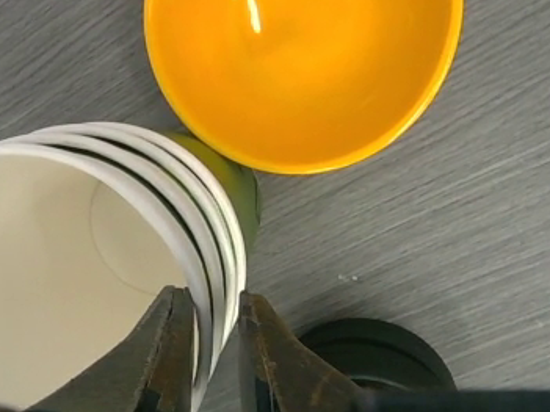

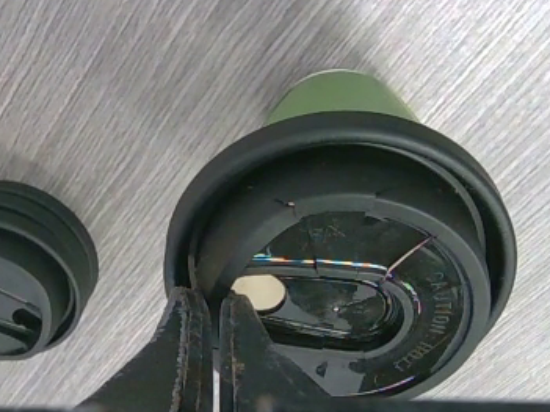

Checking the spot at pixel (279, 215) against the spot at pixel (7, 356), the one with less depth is the spot at pixel (279, 215).
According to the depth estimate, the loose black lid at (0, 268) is twenty-seven centimetres from the camera.
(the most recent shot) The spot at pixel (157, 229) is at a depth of thirty-one centimetres.
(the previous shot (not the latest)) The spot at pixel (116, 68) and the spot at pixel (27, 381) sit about sixteen centimetres from each other.
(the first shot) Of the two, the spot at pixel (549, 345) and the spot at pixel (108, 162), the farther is the spot at pixel (549, 345).
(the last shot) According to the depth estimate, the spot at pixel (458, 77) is twenty-seven centimetres from the camera.
